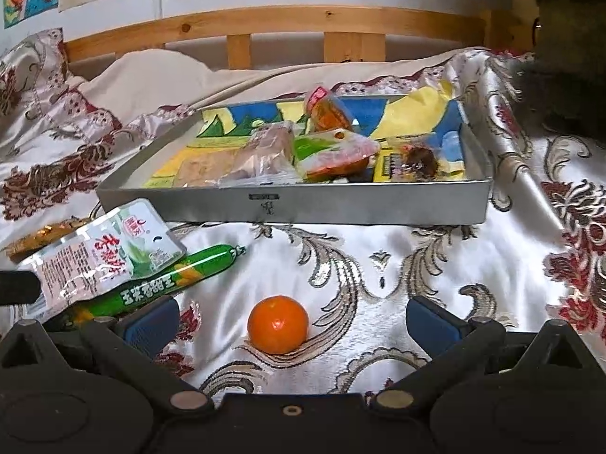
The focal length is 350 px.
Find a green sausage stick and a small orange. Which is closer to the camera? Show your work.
Green sausage stick: at (176, 280), depth ≈ 22.1 cm
Small orange: at (279, 325), depth ≈ 18.0 cm
Compare the depths: 18.0 < 22.1
Closer to the camera: small orange
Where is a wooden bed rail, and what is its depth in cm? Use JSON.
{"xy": [289, 19], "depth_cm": 59.8}
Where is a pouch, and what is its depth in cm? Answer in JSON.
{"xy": [101, 257], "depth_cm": 23.9}
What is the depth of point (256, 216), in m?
0.274
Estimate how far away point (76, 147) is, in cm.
46.5
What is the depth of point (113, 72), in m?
0.578
